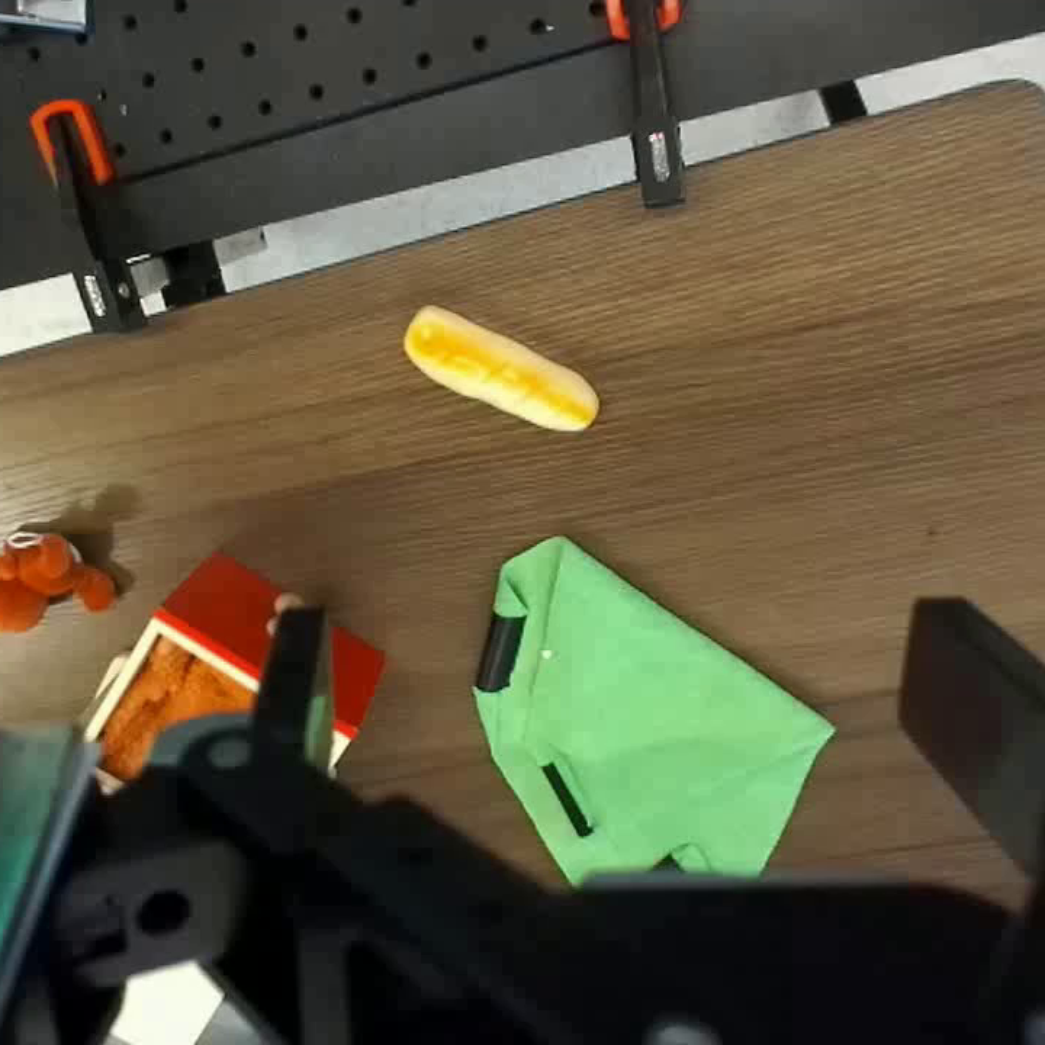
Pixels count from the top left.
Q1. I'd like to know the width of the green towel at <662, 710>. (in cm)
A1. approx. 19.0 cm

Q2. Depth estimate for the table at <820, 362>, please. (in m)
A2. approx. 0.503 m

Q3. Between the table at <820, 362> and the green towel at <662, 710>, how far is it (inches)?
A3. approx. 7.8 in

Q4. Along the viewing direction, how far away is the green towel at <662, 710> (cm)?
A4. approx. 56.8 cm

